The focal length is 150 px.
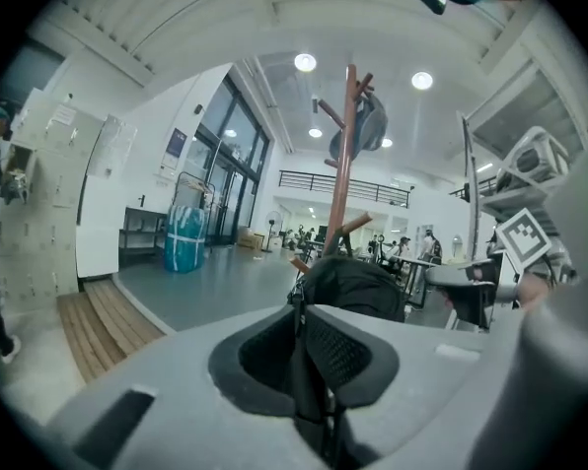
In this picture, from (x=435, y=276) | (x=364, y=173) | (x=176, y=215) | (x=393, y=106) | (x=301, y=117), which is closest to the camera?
(x=435, y=276)

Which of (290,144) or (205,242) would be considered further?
(290,144)

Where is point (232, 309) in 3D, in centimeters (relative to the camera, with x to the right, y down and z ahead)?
(-61.5, 74.6, 134.0)

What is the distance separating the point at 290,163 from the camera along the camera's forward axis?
21.194ft

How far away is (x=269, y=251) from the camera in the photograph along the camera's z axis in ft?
16.551

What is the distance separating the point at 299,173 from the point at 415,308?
20.294ft

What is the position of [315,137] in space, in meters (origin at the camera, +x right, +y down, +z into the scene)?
(0.865, -4.090, 5.531)

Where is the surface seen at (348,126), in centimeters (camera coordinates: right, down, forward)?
(13.8, -27.8, 31.7)

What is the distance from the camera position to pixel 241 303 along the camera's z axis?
1494 millimetres

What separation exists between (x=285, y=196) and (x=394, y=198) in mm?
4547

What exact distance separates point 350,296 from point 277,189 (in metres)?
6.629

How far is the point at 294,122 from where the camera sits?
191.39 inches

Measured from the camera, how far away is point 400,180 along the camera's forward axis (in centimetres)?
527.2

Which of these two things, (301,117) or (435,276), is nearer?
(435,276)

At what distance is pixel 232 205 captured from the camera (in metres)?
4.472

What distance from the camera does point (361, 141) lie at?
31.1 cm

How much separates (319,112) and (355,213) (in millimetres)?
3920

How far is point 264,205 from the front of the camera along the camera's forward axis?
5.843 m

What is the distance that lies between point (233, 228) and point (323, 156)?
193.95 inches

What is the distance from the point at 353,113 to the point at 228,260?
3.207 meters

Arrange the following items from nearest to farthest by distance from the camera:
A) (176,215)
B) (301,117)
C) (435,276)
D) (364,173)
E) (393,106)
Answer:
(435,276) → (176,215) → (393,106) → (301,117) → (364,173)

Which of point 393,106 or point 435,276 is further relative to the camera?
point 393,106

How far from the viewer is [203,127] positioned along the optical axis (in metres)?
2.503
